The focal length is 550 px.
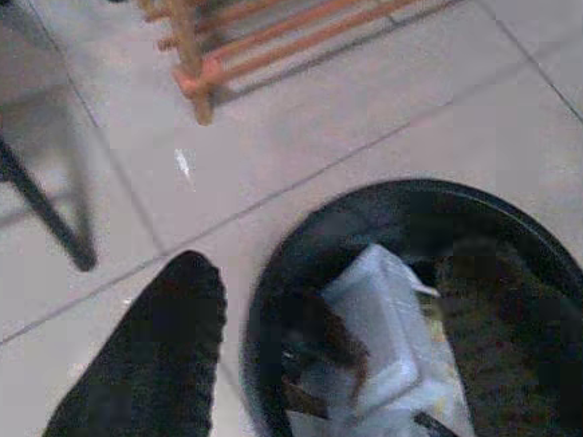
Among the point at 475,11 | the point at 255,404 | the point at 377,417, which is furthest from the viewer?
the point at 475,11

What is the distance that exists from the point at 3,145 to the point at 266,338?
0.952ft

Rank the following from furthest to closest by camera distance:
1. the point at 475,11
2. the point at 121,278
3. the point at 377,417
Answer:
the point at 475,11
the point at 121,278
the point at 377,417

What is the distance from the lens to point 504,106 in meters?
0.73

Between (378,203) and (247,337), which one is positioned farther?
(378,203)

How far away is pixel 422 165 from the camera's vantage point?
2.303 ft

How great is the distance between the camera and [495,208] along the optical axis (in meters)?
0.43

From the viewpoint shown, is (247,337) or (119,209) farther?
(119,209)

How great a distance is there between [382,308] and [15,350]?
0.42 meters

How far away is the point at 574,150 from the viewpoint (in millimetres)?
714

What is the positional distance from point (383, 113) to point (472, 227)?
0.975ft

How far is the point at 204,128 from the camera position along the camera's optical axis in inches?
27.79

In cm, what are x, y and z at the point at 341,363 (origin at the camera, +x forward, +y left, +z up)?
(47.2, -4.3, -12.7)

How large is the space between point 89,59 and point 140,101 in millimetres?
98

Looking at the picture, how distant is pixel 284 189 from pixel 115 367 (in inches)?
24.20

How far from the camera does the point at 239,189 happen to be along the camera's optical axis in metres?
0.68

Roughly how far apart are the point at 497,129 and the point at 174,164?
42.2 cm

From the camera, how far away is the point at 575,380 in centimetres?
6.6

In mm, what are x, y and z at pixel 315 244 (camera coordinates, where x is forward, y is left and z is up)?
(481, -21, -23)

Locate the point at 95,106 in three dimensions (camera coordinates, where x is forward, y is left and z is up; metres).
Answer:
(0.711, 0.256, 0.146)

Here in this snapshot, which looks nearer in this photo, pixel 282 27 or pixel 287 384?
pixel 287 384

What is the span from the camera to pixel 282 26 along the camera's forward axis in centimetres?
67.0

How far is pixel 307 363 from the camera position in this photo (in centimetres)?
50.0
